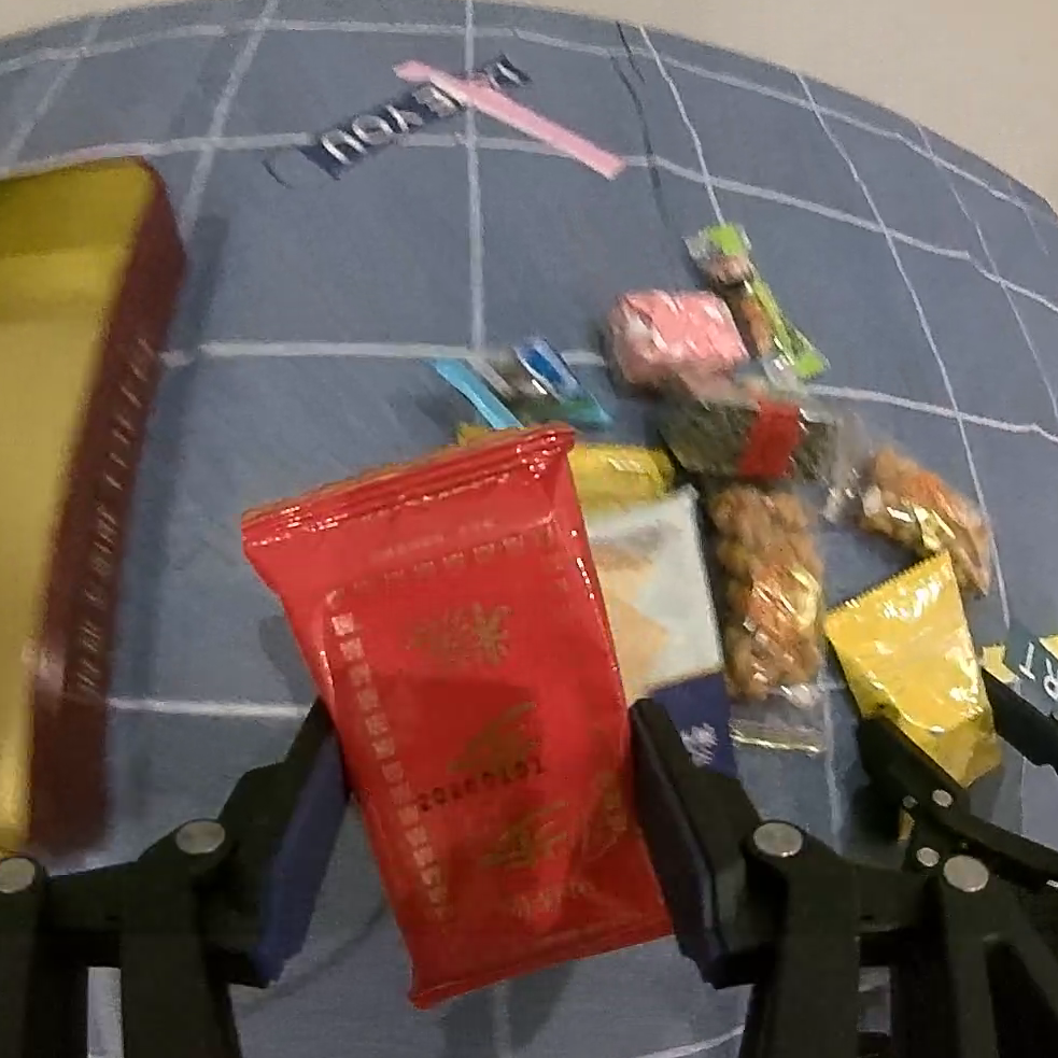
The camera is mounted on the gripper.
To place the yellow packet located at <910, 663> at the open gold toffee tin located at <102, 480>, which direction across the image would it travel, left or right?
Left.

The yellow packet located at <910, 663> is the goal; which way does the red snack packet located at <468, 685> move relative to the camera: farther or closer?
Farther.

Is the red snack packet located at <468, 685> thinner than 3.6 cm in width?
No.

Horizontal position check: is the red snack packet located at <468, 685> right or left of the yellow packet located at <910, 663> in the image?
Left.

In the image, to move the open gold toffee tin located at <102, 480> to the yellow packet located at <910, 663>, is the direction down or up?
Down.

depth relative to the camera, the red snack packet located at <468, 685> vs the open gold toffee tin located at <102, 480>: farther or closer?
Closer.

Taking the red snack packet located at <468, 685> as the starting point, is the open gold toffee tin located at <102, 480> up or down in the frame?
Up.

